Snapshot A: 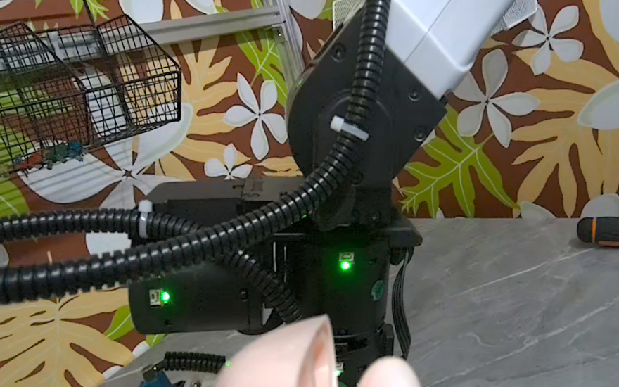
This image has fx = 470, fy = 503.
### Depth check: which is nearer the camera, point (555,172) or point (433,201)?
Point (555,172) is closest.

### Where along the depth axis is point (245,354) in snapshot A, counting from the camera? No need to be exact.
Depth: 8 centimeters.

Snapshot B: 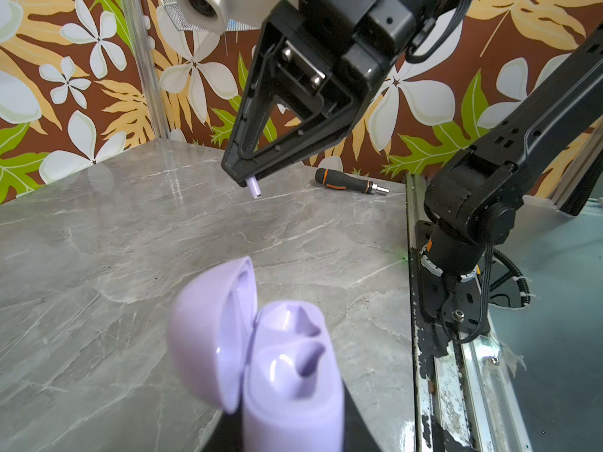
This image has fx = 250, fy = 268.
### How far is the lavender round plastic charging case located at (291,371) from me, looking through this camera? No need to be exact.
About 6 centimeters from the camera.

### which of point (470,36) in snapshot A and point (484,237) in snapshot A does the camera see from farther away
Point (484,237) in snapshot A is further.

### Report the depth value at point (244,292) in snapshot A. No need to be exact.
About 23 centimeters.

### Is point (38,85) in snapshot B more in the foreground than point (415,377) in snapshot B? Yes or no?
no

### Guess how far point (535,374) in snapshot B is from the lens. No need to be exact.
The camera is 27 centimeters from point (535,374) in snapshot B.

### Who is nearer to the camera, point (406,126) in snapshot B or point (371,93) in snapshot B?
The nearer one is point (371,93) in snapshot B.

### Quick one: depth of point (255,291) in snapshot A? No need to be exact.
It's about 23 centimeters away.

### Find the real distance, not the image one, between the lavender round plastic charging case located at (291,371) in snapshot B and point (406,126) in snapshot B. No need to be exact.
Around 61 centimeters.

